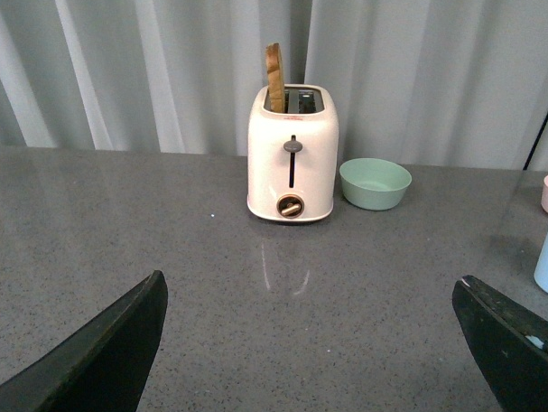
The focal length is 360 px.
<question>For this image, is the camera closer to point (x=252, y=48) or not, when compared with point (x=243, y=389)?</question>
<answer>no</answer>
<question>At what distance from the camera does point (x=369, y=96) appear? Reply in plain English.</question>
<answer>The photo places point (x=369, y=96) at a depth of 27.2 in.</answer>
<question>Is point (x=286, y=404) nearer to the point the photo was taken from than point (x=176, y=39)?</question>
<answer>yes</answer>
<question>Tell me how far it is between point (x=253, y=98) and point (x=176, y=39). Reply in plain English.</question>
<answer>In the real scene, point (x=253, y=98) and point (x=176, y=39) are separated by 6.8 in, point to point.</answer>
